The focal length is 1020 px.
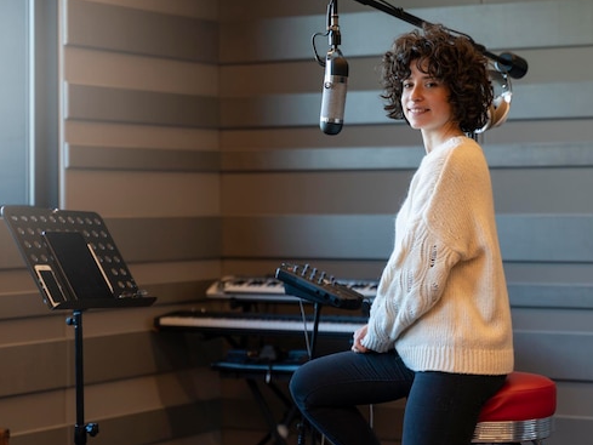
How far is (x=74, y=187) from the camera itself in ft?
13.5

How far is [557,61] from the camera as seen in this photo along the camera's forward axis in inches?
166

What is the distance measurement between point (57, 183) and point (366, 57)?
146cm

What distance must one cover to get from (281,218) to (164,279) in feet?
1.98

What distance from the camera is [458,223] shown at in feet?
8.65

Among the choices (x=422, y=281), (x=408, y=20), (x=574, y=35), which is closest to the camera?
(x=422, y=281)

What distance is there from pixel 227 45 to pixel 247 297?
48.1 inches

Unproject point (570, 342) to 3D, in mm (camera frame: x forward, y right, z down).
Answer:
(4154, 1113, 488)

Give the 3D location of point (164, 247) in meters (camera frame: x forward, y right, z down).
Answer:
(4.44, -0.58, 0.11)

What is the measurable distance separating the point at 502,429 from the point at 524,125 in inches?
72.8

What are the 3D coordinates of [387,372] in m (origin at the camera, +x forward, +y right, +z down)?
(2.82, 0.25, 0.42)

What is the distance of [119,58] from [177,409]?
1549mm

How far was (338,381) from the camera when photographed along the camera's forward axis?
9.29 feet

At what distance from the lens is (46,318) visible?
3.99 m

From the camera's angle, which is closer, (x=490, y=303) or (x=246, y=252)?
(x=490, y=303)

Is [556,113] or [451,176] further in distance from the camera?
[556,113]

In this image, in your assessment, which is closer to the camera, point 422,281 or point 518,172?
point 422,281

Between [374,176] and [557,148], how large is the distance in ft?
2.61

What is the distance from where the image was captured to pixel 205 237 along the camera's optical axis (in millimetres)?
4655

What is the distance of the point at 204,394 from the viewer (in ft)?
15.3

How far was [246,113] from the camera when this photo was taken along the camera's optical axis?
470 cm

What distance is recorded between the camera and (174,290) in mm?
4481

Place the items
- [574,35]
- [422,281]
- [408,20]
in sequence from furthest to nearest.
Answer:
[574,35], [408,20], [422,281]
